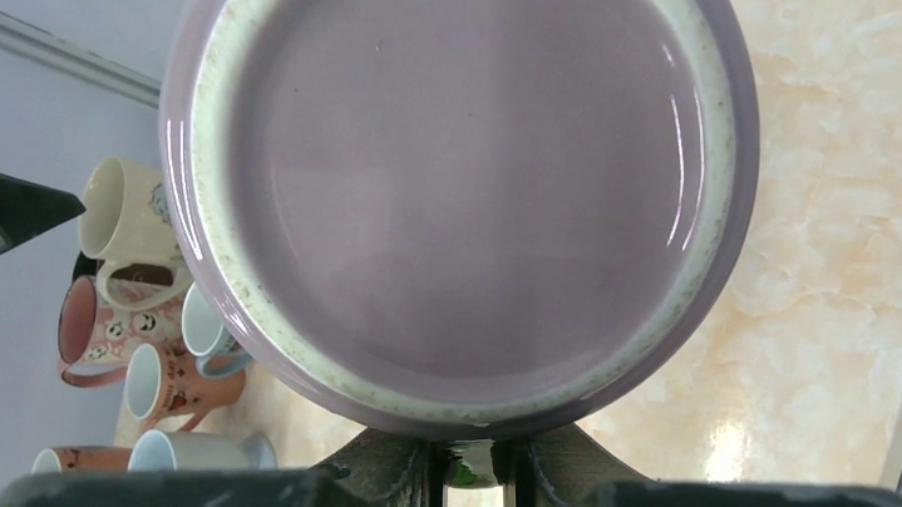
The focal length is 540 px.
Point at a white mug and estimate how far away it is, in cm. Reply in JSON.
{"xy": [205, 333], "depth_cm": 44.6}
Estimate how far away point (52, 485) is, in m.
0.033
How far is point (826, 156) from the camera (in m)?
0.286
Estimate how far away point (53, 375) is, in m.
0.673
